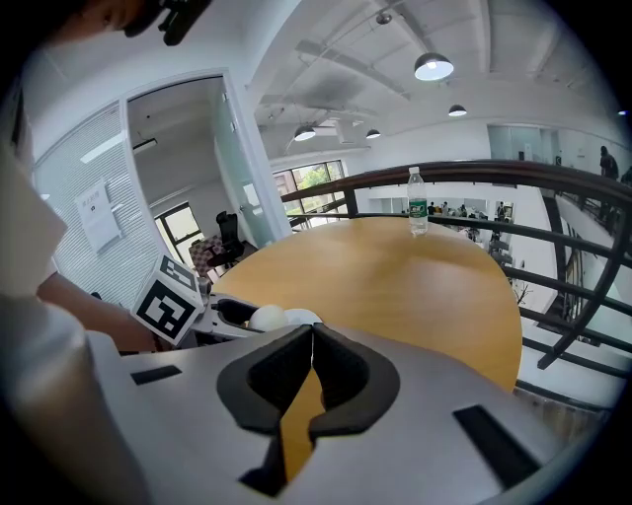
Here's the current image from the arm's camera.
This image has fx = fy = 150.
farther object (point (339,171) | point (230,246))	Point (339,171)
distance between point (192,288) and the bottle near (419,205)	23.3 in
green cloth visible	No
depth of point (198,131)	100.0 in
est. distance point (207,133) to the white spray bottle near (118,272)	Not found
